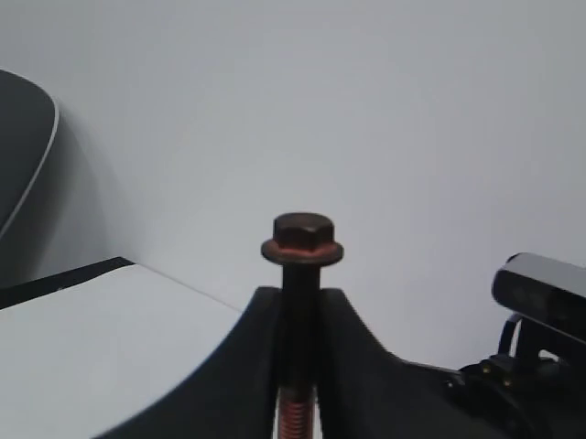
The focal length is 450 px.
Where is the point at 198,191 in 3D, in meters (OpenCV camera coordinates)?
(-0.152, -0.014, 0.720)

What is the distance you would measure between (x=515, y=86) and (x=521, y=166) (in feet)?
0.301

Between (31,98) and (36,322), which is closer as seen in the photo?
(36,322)

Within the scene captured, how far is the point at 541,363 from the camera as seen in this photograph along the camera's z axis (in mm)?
200

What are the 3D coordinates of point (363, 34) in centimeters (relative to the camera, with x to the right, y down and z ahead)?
(9.0, -21.3, 58.3)

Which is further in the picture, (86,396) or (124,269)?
(124,269)

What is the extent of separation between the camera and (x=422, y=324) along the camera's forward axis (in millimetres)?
599

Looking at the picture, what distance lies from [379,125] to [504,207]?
0.591ft

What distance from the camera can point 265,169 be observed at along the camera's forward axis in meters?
0.667

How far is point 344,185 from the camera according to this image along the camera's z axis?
0.620m

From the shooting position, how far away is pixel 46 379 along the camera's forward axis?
1.532 feet

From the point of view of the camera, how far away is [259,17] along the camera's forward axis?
0.641m

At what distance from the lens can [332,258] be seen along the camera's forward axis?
3.67 inches

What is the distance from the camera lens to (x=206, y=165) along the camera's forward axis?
708 mm

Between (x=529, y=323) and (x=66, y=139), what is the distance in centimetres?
81.6

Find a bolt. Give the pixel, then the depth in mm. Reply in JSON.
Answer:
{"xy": [301, 240], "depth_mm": 94}

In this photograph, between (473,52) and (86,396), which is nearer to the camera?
(86,396)

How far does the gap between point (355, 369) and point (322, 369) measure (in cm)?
2.1
